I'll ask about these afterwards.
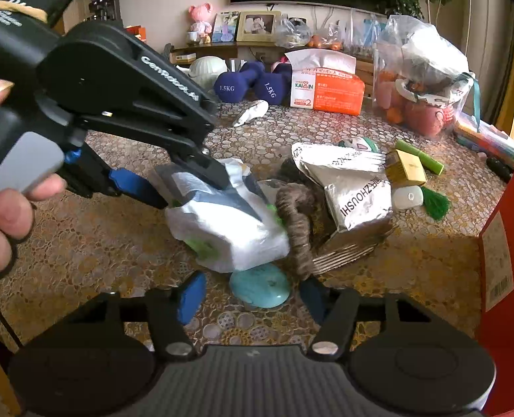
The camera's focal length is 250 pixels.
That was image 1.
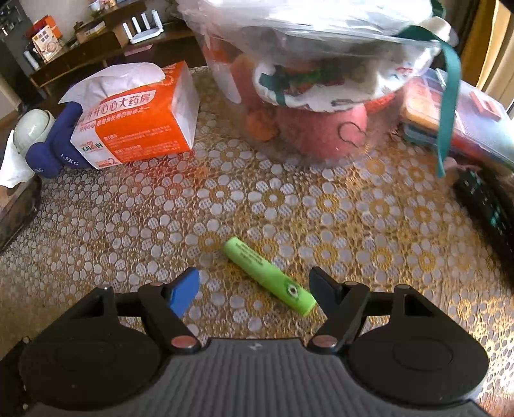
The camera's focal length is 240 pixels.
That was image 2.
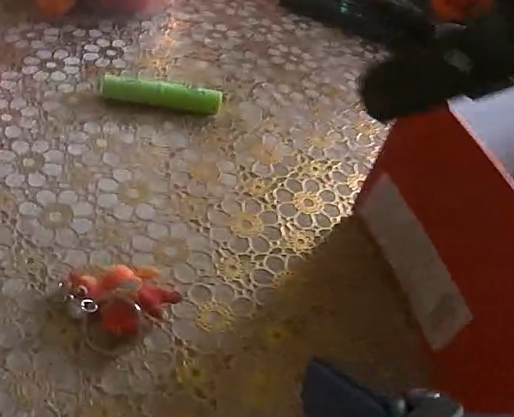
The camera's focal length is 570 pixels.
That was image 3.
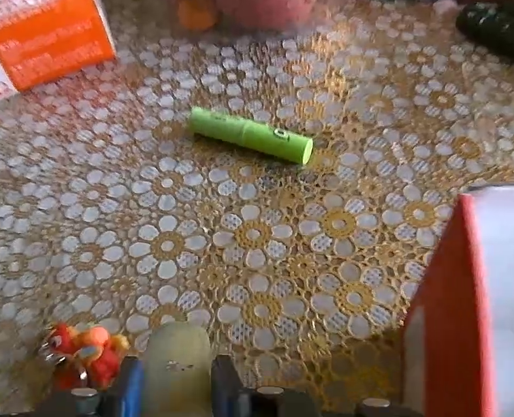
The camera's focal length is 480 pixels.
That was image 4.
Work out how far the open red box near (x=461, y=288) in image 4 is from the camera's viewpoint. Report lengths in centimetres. 14.4
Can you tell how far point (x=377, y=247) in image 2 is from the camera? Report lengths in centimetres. 18.3
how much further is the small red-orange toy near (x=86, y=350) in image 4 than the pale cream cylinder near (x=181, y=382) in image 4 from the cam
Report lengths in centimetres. 10.3
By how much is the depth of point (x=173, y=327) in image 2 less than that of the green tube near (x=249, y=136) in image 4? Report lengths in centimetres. 23.7
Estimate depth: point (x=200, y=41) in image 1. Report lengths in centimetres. 163.6
